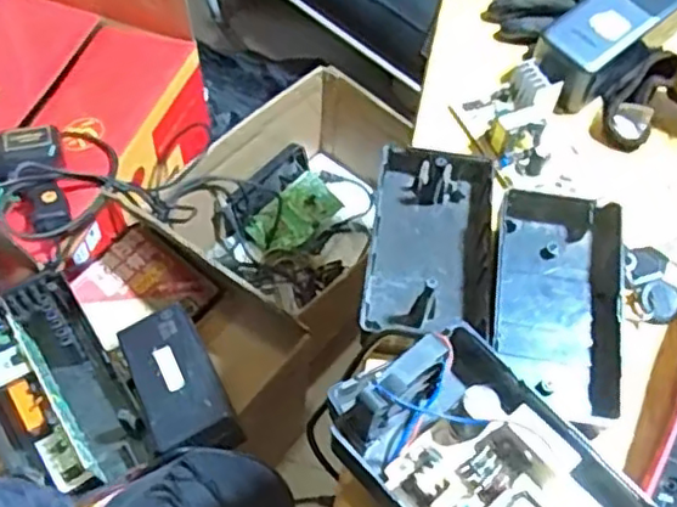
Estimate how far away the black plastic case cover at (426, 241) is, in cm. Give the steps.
Edge pixels: (426, 149), (426, 333)
Real size: about 12.3 cm
Size in pixels = 333 - 149 = 184 px
Focal length: about 740 px
Depth = focal length * real size / size in pixels = 740 * 12.3 / 184 = 49.5 cm
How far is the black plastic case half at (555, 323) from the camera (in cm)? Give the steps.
Edge pixels: (577, 197), (569, 422)
Real size: about 14.3 cm
Size in pixels = sqrt((577 - 569)^2 + (422 - 197)^2) = 225 px
Depth = focal length * real size / size in pixels = 740 * 14.3 / 225 = 47.0 cm
